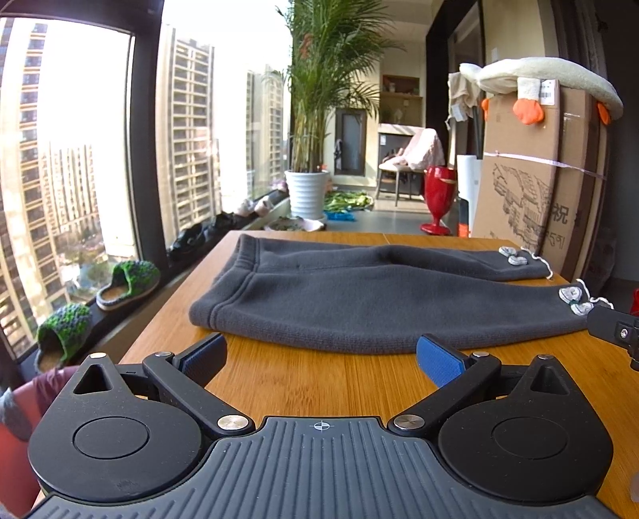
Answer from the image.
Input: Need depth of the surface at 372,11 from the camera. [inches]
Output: 63.4 in
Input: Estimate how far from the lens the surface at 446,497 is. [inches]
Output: 1.4 in
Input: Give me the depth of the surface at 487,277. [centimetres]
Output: 33.0 cm
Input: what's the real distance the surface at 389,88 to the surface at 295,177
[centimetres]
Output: 271.0 cm
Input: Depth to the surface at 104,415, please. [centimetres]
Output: 5.1 cm
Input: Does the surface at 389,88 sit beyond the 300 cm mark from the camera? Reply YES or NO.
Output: YES
